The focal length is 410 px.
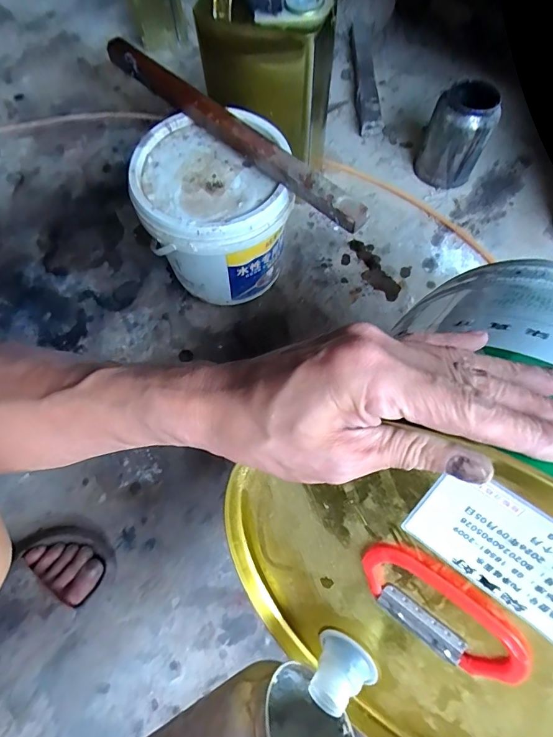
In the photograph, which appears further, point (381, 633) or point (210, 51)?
point (210, 51)

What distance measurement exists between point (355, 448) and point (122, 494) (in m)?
0.460

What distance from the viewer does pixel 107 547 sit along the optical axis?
512mm

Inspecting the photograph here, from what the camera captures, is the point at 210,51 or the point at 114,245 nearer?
the point at 210,51

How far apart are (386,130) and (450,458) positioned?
755 mm

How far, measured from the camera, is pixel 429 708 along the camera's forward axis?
0.264 m

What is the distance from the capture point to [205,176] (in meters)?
0.504

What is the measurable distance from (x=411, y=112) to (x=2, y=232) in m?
0.782

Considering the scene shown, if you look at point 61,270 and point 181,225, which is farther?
point 61,270

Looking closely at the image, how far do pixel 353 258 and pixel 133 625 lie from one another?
0.594m

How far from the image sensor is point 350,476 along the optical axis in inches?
6.94

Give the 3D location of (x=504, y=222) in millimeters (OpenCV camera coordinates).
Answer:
(382, -246, 690)

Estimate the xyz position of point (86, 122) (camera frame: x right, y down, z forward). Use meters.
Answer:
(-0.361, -0.467, 0.782)

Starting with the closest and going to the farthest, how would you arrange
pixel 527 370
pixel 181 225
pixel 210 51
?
1. pixel 527 370
2. pixel 181 225
3. pixel 210 51

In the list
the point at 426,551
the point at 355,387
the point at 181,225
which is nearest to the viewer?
the point at 355,387

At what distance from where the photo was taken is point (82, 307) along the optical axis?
0.640 m

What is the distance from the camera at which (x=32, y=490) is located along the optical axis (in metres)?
0.546

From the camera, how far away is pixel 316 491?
251 millimetres

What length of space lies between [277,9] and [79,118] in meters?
0.487

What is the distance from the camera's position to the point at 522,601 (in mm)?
193

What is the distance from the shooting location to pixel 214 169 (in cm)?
50.8

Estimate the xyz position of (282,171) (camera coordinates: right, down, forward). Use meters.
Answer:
(0.007, -0.224, 0.467)

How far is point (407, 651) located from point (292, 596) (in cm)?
9.0
